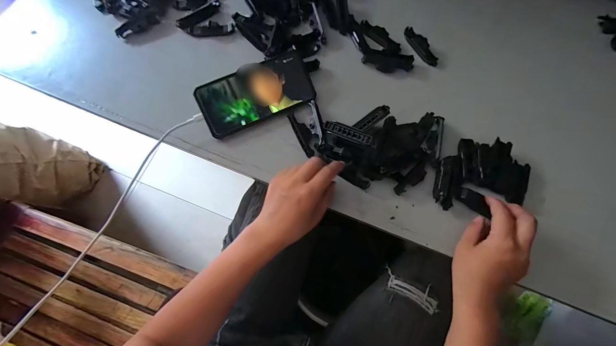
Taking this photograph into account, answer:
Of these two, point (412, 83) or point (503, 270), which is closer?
point (503, 270)

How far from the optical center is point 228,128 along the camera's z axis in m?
0.399

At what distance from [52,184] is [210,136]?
2.788ft

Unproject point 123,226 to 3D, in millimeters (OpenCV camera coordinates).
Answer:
(-640, 186, 924)

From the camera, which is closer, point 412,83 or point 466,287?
point 466,287

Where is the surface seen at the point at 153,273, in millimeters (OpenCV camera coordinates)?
(-353, 228, 606)

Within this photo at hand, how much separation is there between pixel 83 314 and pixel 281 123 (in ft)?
2.076

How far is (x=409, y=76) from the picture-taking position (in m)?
0.429

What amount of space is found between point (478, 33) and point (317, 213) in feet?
1.349

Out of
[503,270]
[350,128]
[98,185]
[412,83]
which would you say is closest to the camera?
[503,270]

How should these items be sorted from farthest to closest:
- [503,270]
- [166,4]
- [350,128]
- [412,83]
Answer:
[166,4], [412,83], [350,128], [503,270]

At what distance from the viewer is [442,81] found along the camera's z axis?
1.398ft

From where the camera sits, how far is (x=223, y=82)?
1.286 feet

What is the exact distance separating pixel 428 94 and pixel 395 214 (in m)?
0.200

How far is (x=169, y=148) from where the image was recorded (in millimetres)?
1057

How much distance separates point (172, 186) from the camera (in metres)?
1.096

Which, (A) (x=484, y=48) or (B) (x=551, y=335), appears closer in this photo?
(A) (x=484, y=48)

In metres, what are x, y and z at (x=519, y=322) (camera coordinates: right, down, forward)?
(0.624, 0.443, 0.785)

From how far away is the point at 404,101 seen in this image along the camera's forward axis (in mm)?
411

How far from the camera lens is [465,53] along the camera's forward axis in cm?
43.8

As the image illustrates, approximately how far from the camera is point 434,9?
46.4cm

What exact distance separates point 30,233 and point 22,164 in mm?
269

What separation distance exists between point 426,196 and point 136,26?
0.549 metres
